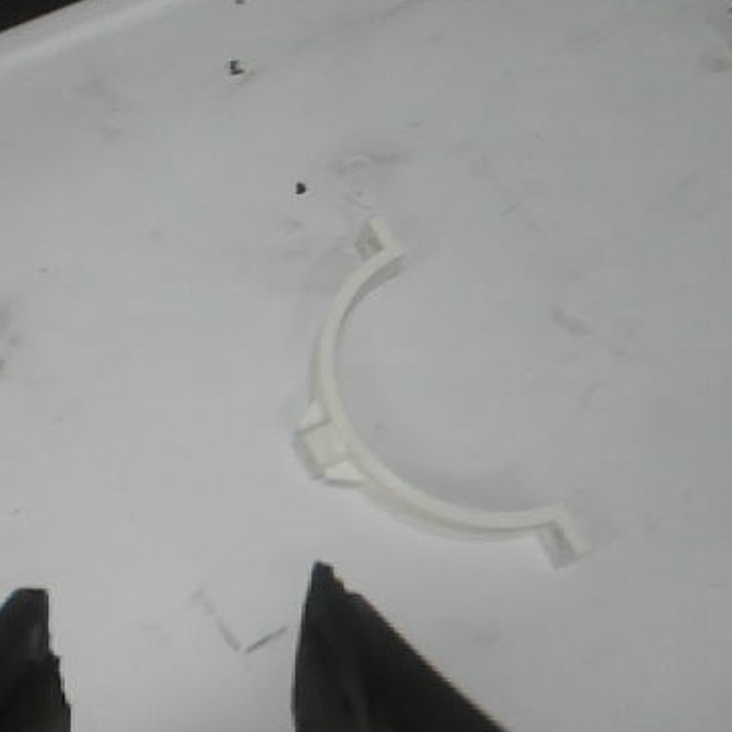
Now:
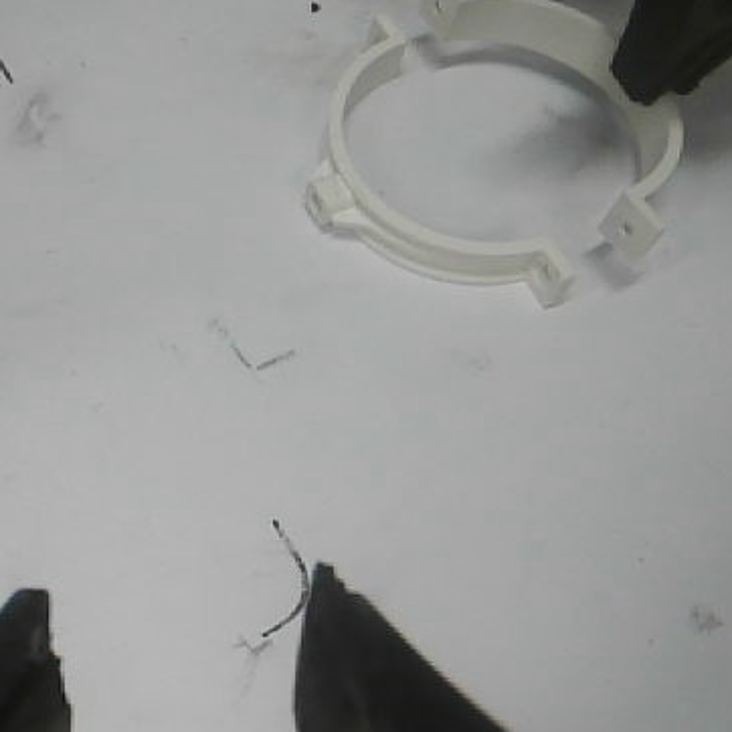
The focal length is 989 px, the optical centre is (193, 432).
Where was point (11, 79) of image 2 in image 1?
out of view
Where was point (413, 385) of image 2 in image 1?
hidden
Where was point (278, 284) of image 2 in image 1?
[266, 544]
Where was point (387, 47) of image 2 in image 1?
[382, 262]
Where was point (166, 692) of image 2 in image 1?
out of view
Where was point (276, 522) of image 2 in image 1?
out of view
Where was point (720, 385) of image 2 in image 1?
out of view
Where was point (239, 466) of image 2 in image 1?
out of view
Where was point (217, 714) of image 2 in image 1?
out of view
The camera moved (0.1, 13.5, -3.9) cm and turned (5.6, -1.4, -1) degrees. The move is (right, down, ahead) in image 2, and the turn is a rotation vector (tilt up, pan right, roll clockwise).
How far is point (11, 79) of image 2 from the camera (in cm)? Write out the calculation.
Same point in image 1: out of view, so can't triangulate
Estimated depth ≈ 43.5 cm
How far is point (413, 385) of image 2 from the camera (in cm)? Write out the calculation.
Same point in image 1: hidden, so can't triangulate
Estimated depth ≈ 37.6 cm
